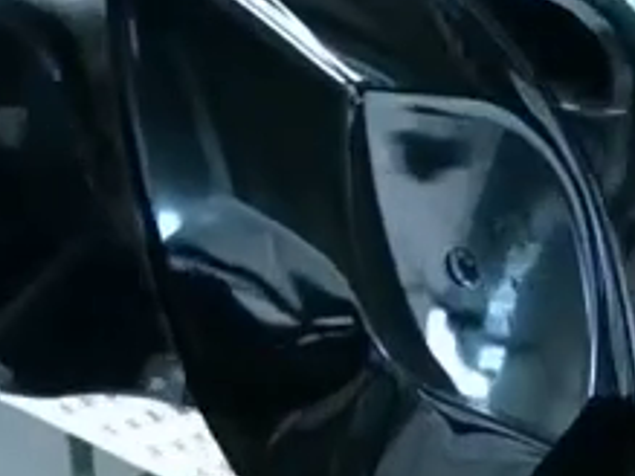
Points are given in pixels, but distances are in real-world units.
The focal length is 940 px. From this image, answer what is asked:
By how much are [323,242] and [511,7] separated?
48mm

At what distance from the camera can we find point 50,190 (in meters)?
0.232

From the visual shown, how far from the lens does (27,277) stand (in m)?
0.243

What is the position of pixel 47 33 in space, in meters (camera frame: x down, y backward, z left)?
(-0.040, -0.207, 0.051)

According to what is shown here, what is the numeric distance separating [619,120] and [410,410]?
0.176 ft

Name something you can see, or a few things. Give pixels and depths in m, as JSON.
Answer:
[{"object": "plate", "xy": [358, 309], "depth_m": 0.118}]

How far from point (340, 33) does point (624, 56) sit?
51 millimetres

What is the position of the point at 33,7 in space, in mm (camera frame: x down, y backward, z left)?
(-45, -209, 54)

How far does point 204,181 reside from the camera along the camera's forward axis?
0.123m

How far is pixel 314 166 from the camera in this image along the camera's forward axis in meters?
0.114

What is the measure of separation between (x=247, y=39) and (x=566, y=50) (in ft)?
0.160

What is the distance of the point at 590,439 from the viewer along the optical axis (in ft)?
0.287

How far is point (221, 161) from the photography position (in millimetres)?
120

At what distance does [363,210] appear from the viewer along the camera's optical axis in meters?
0.112

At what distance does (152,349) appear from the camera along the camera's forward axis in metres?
0.236
